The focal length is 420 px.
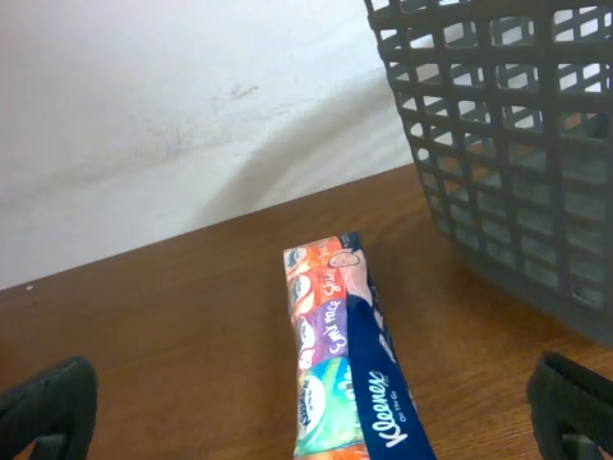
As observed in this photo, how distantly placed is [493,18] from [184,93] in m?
0.448

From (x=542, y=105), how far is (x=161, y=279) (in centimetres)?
47.6

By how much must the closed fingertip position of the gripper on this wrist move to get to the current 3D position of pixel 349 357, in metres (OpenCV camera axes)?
(0.022, 0.043, 0.155)

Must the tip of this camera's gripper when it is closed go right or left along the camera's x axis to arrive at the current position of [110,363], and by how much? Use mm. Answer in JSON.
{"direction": "left", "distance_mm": 199}

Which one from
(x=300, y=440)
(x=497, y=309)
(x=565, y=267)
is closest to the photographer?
(x=300, y=440)

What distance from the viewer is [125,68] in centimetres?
54.2

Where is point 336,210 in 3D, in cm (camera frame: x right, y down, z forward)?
(4.1, -2.7, 56.2)

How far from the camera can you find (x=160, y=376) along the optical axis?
38.4 cm

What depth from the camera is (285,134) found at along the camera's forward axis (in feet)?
1.945

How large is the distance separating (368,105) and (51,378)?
22.02 inches

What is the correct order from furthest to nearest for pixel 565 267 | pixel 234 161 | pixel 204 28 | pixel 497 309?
pixel 234 161
pixel 204 28
pixel 497 309
pixel 565 267

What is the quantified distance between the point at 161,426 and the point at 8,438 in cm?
30.5

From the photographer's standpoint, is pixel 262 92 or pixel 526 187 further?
pixel 262 92

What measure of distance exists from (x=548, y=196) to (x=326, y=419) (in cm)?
19.1

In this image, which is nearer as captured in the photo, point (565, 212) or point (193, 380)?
point (565, 212)

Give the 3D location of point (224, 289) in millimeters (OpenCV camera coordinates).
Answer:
(-93, 68, 479)

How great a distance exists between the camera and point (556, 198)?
0.758ft

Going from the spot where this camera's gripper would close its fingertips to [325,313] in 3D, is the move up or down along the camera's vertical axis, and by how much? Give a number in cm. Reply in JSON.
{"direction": "down", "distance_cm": 2.5}

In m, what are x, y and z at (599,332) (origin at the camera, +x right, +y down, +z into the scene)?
(0.198, 0.069, 0.267)

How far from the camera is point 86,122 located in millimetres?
569

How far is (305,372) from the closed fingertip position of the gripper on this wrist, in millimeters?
171

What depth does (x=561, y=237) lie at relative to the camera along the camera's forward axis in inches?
9.67

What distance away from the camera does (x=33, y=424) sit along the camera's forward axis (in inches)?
2.71

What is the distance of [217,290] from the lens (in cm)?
48.0

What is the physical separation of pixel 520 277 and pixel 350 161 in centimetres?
34.7

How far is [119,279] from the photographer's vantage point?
583 mm

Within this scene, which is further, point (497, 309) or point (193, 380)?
point (193, 380)
